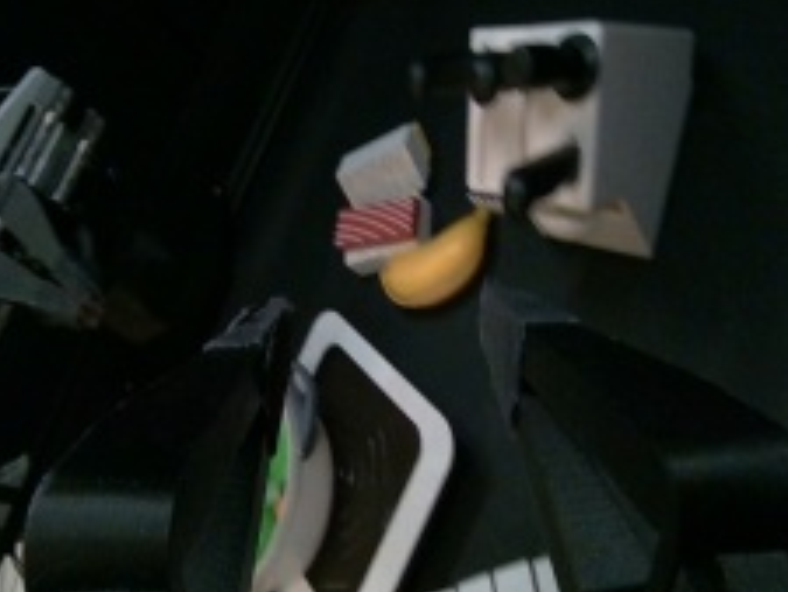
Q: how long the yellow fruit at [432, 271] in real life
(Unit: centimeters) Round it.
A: around 8 cm
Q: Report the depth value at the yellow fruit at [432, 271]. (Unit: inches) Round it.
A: It's roughly 16 in from the lens.
